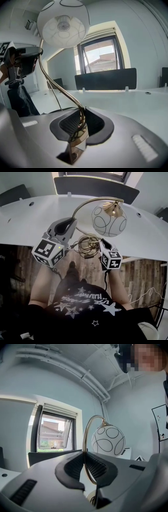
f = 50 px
The spot at pixel 75,46 is at a depth of 88.2 cm.
The spot at pixel 75,46 and the spot at pixel 95,98 are 104.9 cm apart.
Looking at the spot at pixel 124,55 and the spot at pixel 95,98, the camera sits closer to the spot at pixel 95,98.
The estimated depth of the spot at pixel 65,57 from the camera is 99.1 cm.
The camera depth at the spot at pixel 108,65 is 80.6 cm.
The spot at pixel 96,43 and the spot at pixel 108,65 sit about 50.7 cm from each other.
The distance from the camera to the spot at pixel 80,77 is 69.4 cm.
From where the picture was taken, the spot at pixel 96,43 is about 79.5 cm away.
